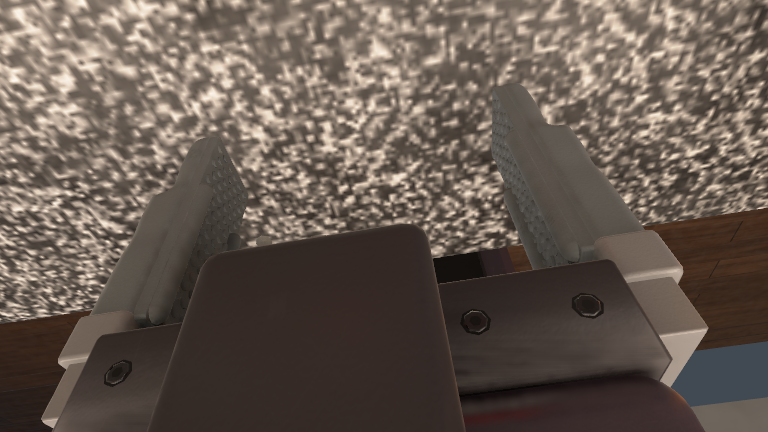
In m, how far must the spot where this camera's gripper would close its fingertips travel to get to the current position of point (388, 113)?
0.18

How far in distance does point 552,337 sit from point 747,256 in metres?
2.50

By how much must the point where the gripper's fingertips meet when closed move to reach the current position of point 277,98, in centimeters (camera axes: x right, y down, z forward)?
(-6.9, -6.0, 15.5)

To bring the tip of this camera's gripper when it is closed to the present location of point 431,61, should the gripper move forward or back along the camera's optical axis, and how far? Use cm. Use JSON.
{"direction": "forward", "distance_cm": 14.3}

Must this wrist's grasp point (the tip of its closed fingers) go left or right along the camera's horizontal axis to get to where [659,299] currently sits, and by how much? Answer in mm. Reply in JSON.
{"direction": "right", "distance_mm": 58}

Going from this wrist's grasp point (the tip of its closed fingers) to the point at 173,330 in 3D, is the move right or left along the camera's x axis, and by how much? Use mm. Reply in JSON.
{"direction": "left", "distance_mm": 30}

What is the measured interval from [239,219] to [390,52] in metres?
0.19

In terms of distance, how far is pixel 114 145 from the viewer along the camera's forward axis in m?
0.33

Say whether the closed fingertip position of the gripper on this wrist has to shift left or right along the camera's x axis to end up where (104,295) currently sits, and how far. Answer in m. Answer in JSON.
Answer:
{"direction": "left", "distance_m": 0.057}

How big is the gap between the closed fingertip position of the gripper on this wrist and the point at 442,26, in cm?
16.8

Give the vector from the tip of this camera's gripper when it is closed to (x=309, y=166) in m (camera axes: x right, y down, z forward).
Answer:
(-0.053, -0.015, 0.198)

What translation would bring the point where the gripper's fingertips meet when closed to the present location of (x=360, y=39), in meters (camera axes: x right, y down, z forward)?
(-0.007, -0.092, 0.130)

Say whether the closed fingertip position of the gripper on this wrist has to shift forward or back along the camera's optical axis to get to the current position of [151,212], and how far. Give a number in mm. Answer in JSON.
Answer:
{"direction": "back", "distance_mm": 35}

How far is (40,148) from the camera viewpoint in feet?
1.07

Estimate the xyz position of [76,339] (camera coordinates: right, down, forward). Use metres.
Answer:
(-0.065, 0.026, 0.090)

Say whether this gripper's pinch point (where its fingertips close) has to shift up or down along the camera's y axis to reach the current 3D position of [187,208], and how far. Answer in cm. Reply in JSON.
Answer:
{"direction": "down", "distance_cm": 2.4}

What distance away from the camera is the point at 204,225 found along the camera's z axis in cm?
12.7

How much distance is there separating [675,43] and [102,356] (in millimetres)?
371

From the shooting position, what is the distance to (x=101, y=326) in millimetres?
92

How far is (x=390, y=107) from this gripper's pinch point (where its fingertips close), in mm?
175
